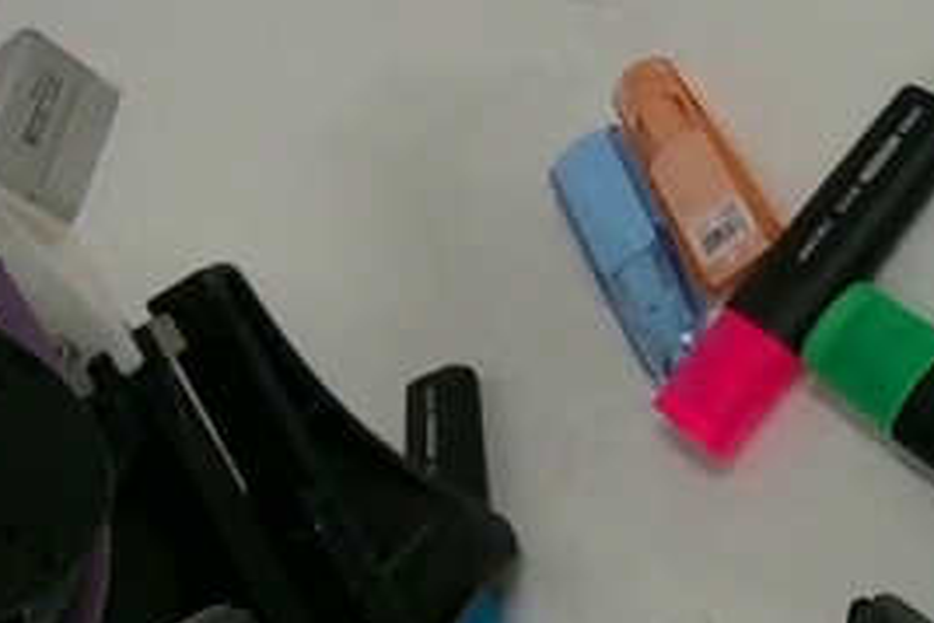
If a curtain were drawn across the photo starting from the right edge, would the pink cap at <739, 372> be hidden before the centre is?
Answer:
yes
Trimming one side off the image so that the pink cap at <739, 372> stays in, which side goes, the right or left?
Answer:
left
